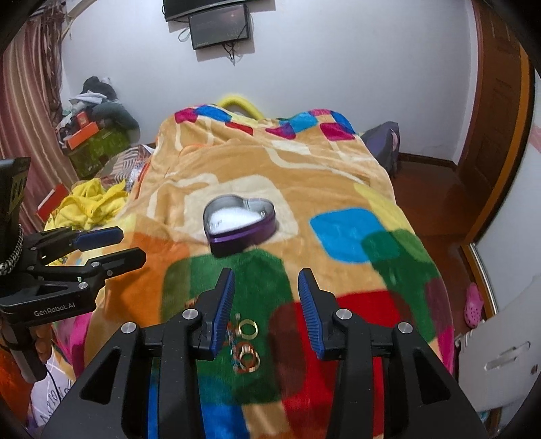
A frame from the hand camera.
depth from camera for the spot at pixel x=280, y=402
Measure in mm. 130 millimeters.
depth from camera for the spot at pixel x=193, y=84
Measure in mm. 1238 millimeters.
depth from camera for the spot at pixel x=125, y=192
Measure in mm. 591 millimeters.
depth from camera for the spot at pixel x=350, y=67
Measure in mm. 1047 millimeters.
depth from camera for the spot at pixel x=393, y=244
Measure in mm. 244 millimeters.
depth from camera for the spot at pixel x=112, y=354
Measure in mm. 48 millimeters.
